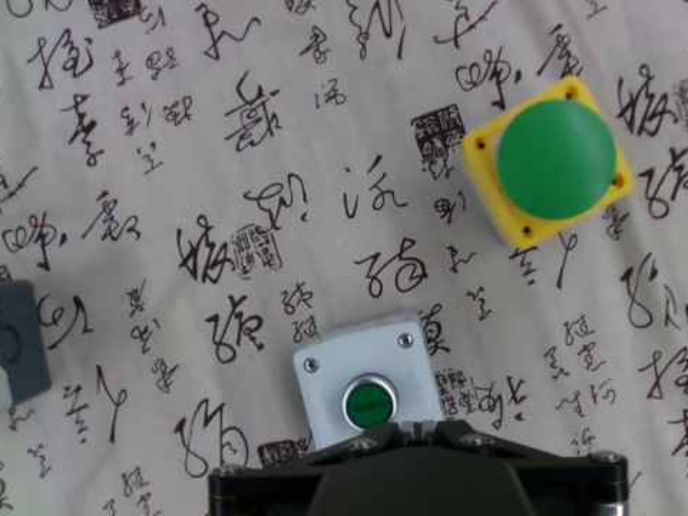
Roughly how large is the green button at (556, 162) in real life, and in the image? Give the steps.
Real size: about 5.8 cm
Opposite edges: (556, 101), (556, 218)
Size in pixels = 218 - 101 = 117 px
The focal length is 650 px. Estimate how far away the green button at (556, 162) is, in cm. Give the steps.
Distance = focal length * real size / size in pixels = 650 * 5.8 / 117 = 32.2 cm
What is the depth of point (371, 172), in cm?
40.4
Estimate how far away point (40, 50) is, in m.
0.400
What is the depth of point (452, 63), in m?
0.401
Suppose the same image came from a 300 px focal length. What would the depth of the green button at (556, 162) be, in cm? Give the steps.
Distance = focal length * real size / size in pixels = 300 * 5.8 / 117 = 14.9 cm
